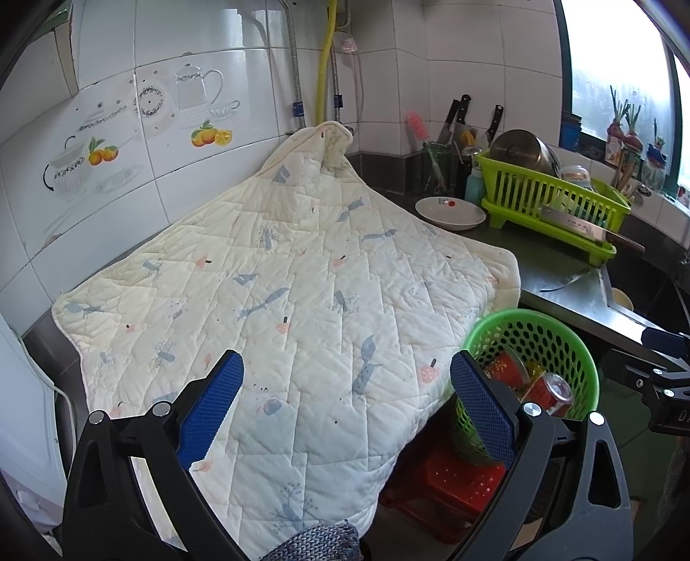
I'd like to know which is nearer the camera: the spot at pixel (299, 173) or the spot at pixel (477, 208).
Answer:
The spot at pixel (299, 173).
Could you estimate how far the spot at pixel (185, 376) is from the camera?
Answer:
30.9 cm.
is the quilted mat @ (276, 294) further away than 60 cm from cam
Write 1 for yes and 0 for no.
Answer:
0
What's the camera depth reading for the spot at pixel (281, 66)?
Answer:
50.2 cm.
What is the depth value of the spot at pixel (174, 241)?
Answer:
45.3 cm.
What's the z-distance of the spot at pixel (172, 330) from the camera?
Answer:
38.0 cm.
The quilted mat @ (276, 294) from the spot at pixel (477, 208), distance?
Answer:
55.3 cm.
Does the spot at pixel (215, 480) lie beyond 8 cm of the camera? Write 1 for yes and 0 for no.
Answer:
1
